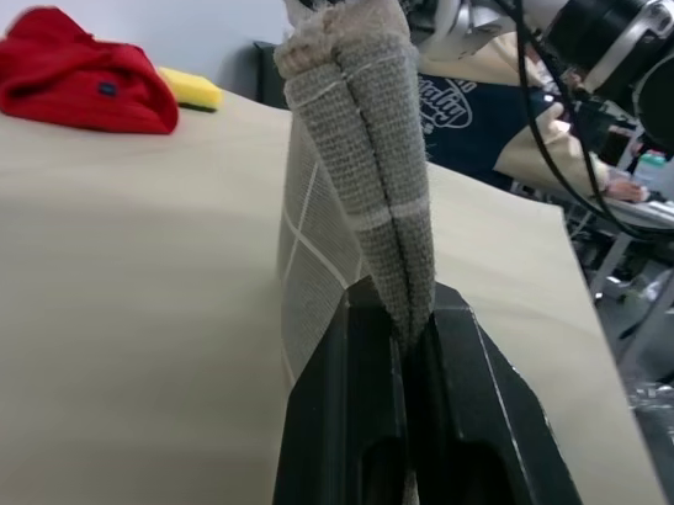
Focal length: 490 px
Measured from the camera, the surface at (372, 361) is 6.3 centimetres away.
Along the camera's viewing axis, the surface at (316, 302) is 13.6 centimetres out.
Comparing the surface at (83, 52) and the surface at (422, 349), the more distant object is the surface at (83, 52).
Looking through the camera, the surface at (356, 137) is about 6.6 centimetres away.
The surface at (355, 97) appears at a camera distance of 6.6 centimetres.
